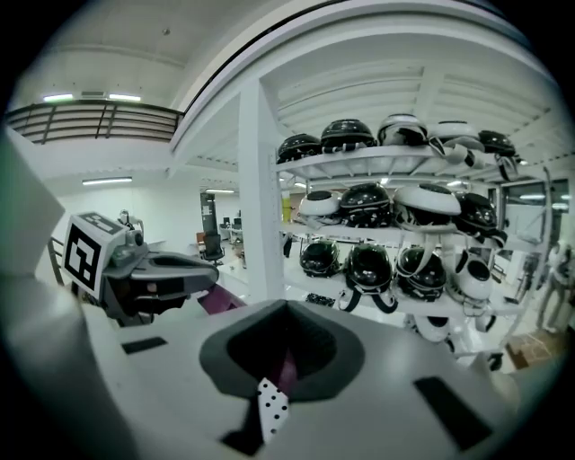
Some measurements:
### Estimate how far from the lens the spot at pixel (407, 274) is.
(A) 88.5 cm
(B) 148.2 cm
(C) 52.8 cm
C

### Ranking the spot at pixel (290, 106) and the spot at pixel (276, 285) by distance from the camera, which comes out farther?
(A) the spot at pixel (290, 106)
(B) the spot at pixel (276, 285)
A

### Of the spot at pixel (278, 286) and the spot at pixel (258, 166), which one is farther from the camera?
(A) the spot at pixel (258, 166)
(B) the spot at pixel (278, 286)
B

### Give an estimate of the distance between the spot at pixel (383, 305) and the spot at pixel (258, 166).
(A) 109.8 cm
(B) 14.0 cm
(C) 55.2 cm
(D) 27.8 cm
A

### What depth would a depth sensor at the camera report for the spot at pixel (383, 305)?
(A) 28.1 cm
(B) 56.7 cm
B

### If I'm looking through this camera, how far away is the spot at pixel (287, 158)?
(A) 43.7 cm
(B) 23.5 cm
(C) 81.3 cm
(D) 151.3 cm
C

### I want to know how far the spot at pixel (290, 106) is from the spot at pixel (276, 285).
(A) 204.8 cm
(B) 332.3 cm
A

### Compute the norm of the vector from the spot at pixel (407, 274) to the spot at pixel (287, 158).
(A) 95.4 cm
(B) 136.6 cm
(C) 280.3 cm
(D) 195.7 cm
A

